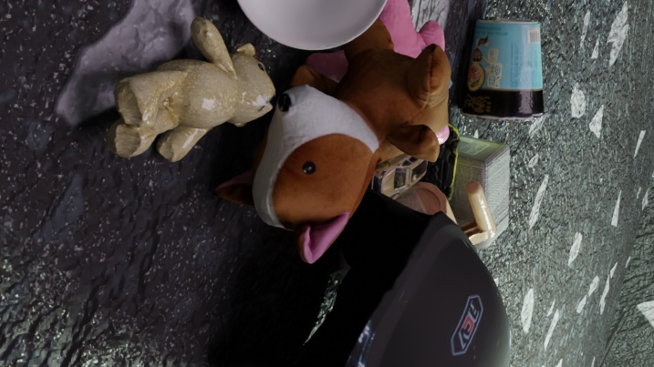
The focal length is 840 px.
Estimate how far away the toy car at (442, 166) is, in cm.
99.7
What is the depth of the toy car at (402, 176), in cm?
91.8
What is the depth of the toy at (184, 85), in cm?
56.0
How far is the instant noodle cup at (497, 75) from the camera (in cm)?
104.8
